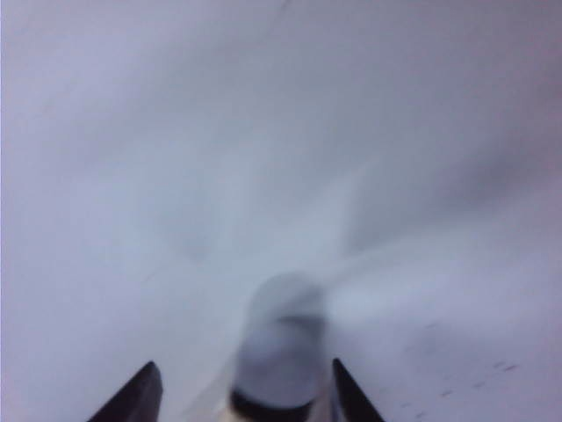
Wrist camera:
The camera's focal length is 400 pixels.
How close are the fingertips to the blurred cork at pixel column 279, row 352, distance-wise? Give it in mm. Number only.
51
